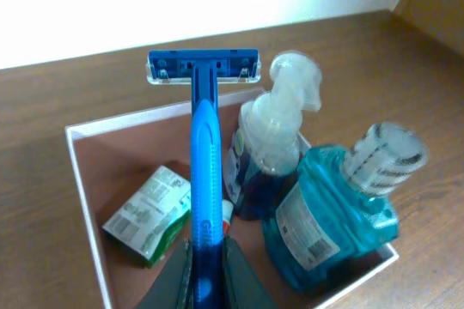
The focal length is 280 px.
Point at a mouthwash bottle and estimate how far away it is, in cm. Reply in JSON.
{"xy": [332, 222], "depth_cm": 18.9}
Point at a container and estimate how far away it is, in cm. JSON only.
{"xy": [122, 145], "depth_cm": 26.4}
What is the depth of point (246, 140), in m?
0.24
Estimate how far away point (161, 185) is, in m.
0.27
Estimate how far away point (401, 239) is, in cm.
31.4
